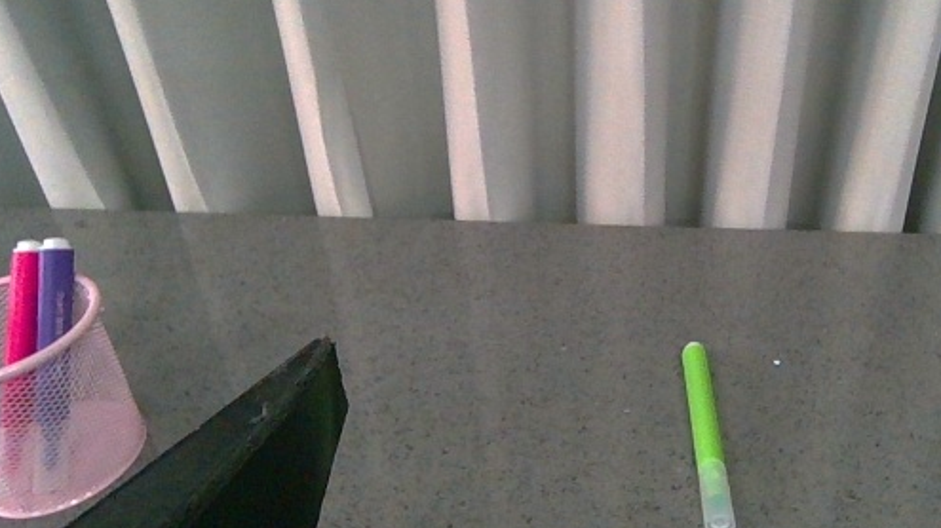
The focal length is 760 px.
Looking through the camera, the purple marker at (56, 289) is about 15.7 inches away.
